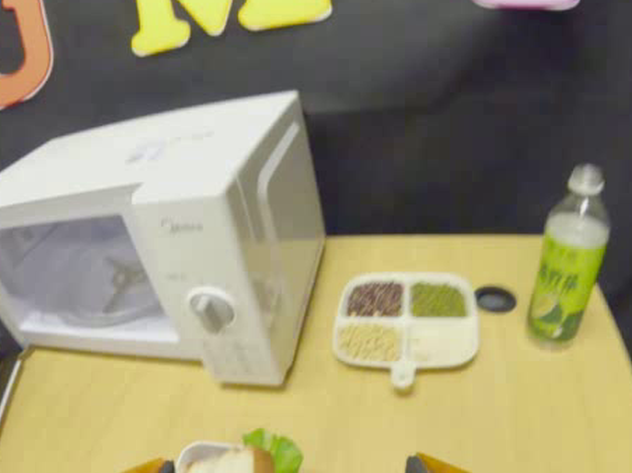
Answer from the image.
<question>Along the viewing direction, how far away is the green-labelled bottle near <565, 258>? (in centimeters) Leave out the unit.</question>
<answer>34.0</answer>
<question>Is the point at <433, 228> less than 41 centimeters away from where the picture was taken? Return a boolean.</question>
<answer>False</answer>
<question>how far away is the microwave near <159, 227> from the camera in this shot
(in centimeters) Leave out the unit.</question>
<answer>33.6</answer>
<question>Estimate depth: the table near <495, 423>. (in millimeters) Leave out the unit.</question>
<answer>348</answer>
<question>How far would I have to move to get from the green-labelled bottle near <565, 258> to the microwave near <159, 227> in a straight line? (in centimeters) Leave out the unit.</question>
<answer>33.4</answer>
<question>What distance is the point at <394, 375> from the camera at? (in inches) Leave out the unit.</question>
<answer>16.0</answer>
